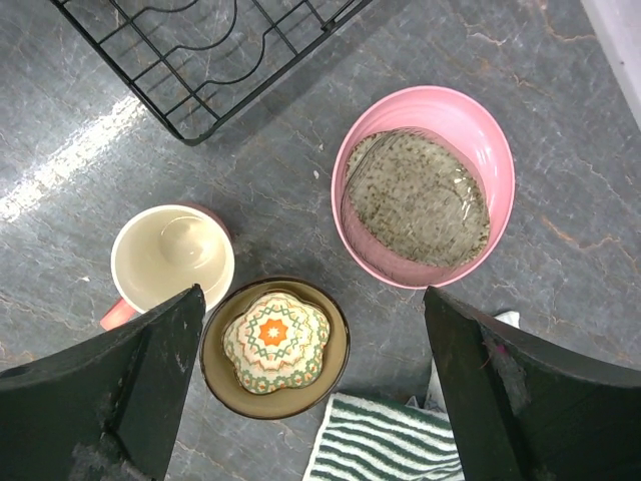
Suppose a toy car drives from the mug seen at (174,248) straight to the photo's right side. Does it have to cross the middle of the photo?
Answer:
yes
If a curtain were drawn across the photo starting from the left edge, would the mug seen at (174,248) be hidden before the centre is?
Answer:
yes
Bucketing x into two bins where bin 0 is the right half, which does the pink dish seen at (444,110) fall in, column 1 or column 0?
Answer:
column 0
